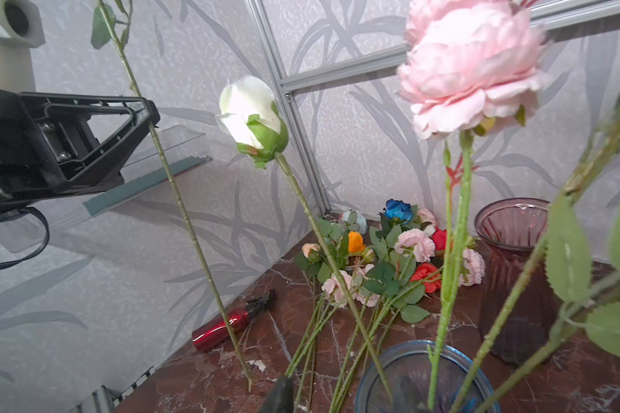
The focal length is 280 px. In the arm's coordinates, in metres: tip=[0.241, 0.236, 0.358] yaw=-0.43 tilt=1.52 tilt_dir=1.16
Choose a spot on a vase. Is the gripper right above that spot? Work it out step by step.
Vase: pixel (512, 221)
Where the gripper would land: below the picture
Error right in the picture ≈ 0.196 m
Error up in the picture ≈ 0.267 m
Picture right, in the arm's axes = (cos(yaw), sin(yaw)) = (cos(-0.43), sin(-0.43)) = (0.909, -0.417)
Picture up, in the arm's axes = (-sin(yaw), cos(yaw)) = (0.417, 0.909)
Move = error right × picture right + error up × picture up = 0.196 × (0.909, -0.417) + 0.267 × (0.417, 0.909) = (0.290, 0.161) m
Goal = tip + move = (0.241, 0.236) + (0.290, 0.161) = (0.531, 0.397) m
Length of the move = √(0.290² + 0.161²) = 0.332 m
Lined up (within 0.02 m)? 0.332 ≥ 0.02, so no
